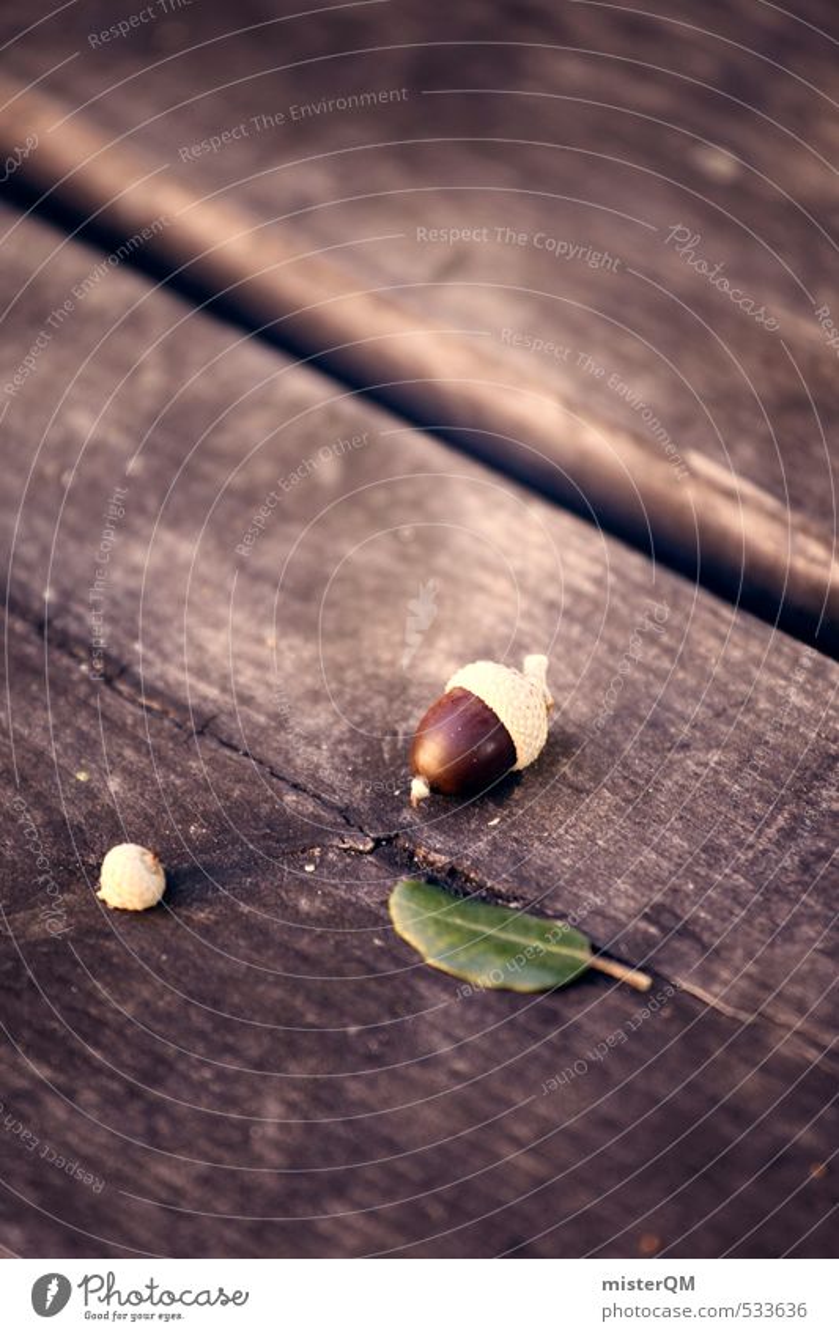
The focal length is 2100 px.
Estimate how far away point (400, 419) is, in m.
0.31
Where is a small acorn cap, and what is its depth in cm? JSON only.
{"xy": [512, 701], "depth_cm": 26.2}
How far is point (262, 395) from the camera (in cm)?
31.7
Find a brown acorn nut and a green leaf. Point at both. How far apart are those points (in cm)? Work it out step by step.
Brown acorn nut: at (480, 729), depth ≈ 25.9 cm
Green leaf: at (496, 943), depth ≈ 24.2 cm
Gap in the image plane ≈ 2.4 cm
Depth gap = 25.9 - 24.2 = 1.7 cm
Straight-line distance = √(gap in the image plane² + depth gap²) = √(2.4² + 1.7²) = 2.9 cm
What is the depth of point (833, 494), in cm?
30.1
